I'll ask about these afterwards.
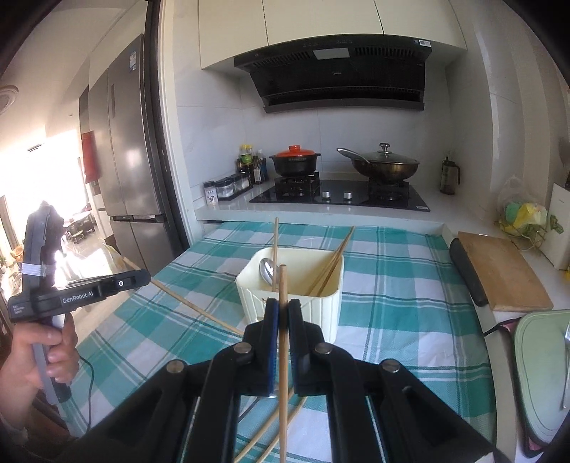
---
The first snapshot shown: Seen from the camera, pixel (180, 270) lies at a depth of 0.620 m.
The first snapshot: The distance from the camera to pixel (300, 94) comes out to 0.956 m.
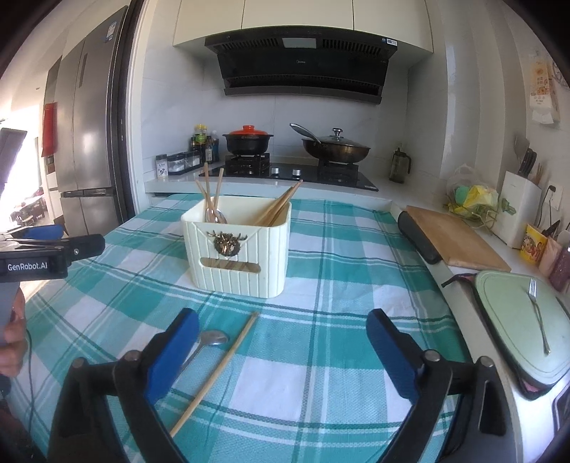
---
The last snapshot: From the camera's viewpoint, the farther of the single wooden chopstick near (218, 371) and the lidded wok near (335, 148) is the lidded wok.
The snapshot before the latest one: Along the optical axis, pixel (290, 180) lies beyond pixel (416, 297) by 0.609 m.
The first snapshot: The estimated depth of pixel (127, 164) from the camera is 0.938 m.
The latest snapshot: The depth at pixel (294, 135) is 1.173 m.
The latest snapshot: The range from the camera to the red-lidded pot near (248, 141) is 0.916 m.
